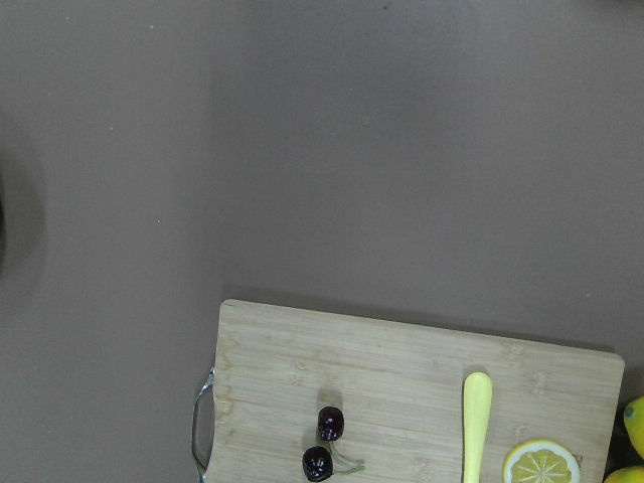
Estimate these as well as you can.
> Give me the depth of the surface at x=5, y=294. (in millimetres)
About 441 millimetres.
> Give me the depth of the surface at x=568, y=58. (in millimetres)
About 364 millimetres.
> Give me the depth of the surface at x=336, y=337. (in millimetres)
About 389 millimetres.
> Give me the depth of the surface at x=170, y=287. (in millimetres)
About 421 millimetres.
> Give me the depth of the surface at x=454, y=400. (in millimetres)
About 381 millimetres.
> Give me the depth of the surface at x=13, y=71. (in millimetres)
About 420 millimetres.
